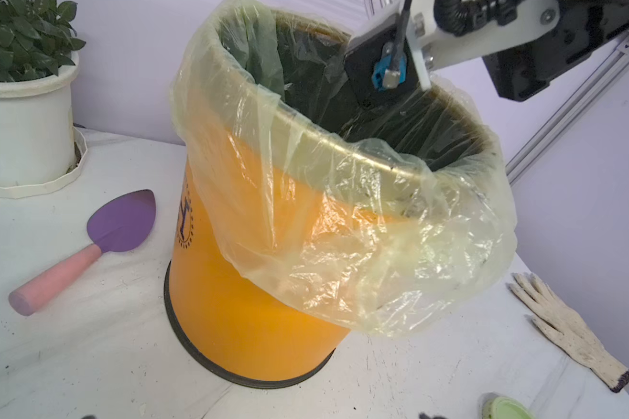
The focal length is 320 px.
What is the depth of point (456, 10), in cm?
13.4
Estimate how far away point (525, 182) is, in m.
0.751
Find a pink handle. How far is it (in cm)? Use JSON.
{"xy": [32, 295], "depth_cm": 29.7}
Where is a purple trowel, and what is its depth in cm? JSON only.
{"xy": [118, 228], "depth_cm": 40.8}
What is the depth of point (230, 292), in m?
0.257
